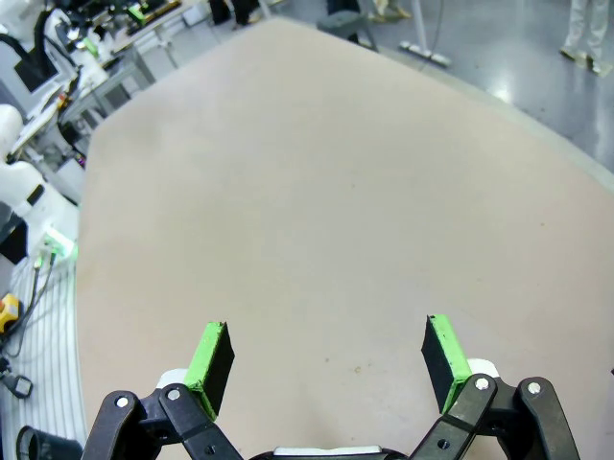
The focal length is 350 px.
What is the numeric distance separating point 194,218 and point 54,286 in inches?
22.28

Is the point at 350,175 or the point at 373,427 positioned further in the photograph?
the point at 350,175

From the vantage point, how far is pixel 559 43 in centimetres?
189.0

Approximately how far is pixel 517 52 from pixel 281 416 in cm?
271.8

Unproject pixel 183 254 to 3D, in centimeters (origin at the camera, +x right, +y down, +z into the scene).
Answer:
(-14.6, 1.8, 39.4)

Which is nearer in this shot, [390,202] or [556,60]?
[390,202]

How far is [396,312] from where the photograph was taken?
10.75 inches

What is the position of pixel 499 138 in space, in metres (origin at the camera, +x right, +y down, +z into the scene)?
(0.215, -0.113, 0.340)

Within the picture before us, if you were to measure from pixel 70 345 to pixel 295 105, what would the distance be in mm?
627

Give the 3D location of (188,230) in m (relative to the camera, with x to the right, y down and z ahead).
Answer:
(-0.147, -0.011, 0.415)

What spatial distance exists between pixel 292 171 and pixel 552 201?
29.2cm

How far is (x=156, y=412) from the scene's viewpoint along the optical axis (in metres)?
0.085

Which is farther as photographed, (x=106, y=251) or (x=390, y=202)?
(x=106, y=251)

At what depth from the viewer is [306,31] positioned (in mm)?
688

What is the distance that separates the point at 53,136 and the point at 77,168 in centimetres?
30.1

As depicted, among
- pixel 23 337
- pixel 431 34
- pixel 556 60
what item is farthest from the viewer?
pixel 431 34

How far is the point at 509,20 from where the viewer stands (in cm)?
225.0

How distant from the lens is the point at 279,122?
48.7 cm

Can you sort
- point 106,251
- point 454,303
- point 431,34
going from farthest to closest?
point 431,34
point 106,251
point 454,303

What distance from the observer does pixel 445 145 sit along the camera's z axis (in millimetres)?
360

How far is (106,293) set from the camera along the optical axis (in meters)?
0.404

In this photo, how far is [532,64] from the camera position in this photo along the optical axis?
180.8 centimetres

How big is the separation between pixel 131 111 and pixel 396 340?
81.3cm
